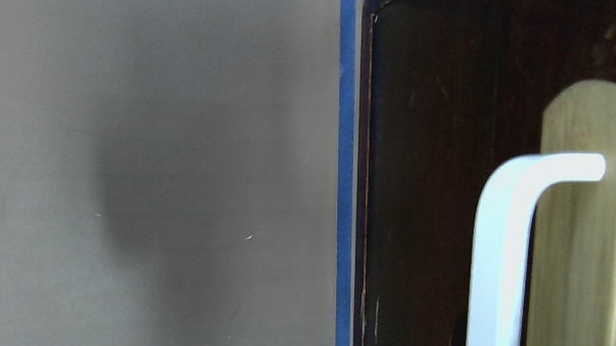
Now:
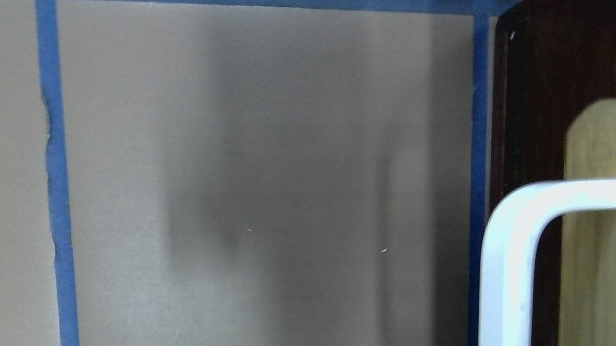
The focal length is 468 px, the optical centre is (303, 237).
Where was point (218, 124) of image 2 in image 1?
[56, 95]
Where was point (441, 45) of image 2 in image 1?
[308, 24]
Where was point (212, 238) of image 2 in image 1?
[52, 223]
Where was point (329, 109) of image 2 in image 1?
[187, 84]
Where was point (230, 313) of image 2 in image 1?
[76, 306]
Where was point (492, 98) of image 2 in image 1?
[359, 82]
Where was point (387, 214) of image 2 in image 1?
[252, 199]
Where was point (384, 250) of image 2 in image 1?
[249, 237]
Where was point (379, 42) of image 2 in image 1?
[241, 16]
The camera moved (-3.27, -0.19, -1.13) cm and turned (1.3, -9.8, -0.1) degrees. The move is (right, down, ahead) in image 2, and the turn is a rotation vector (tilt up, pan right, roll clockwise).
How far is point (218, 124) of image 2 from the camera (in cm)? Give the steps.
Same point in image 1: (56, 95)
Lens distortion: small
With the camera's turn undone = (56, 95) rotated by (-1.3, 9.8, 0.1) degrees = (152, 116)
Disparity in x = 152 - 218 = -66 px
Pixels from centre = 152 - 303 = -151 px
Depth = (focal length * move right - pixels from centre * move ahead) / disparity = (468 * (-3.27) - (-151) * (-1.13)) / (-66) = (-1530.36 - 170.63) / (-66) = -1700.99 / (-66) = 25.8 cm
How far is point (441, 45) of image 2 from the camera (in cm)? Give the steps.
Same point in image 1: (308, 24)
Lens distortion: small
With the camera's turn undone = (308, 24) rotated by (-1.3, 9.8, 0.1) degrees = (389, 33)
Disparity in x = 389 - 441 = -52 px
Pixels from centre = 389 - 303 = 86 px
Depth = (focal length * move right - pixels from centre * move ahead) / disparity = (468 * (-3.27) - 86 * (-1.13)) / (-52) = (-1530.36 - (-97.18)) / (-52) = -1433.18 / (-52) = 27.6 cm
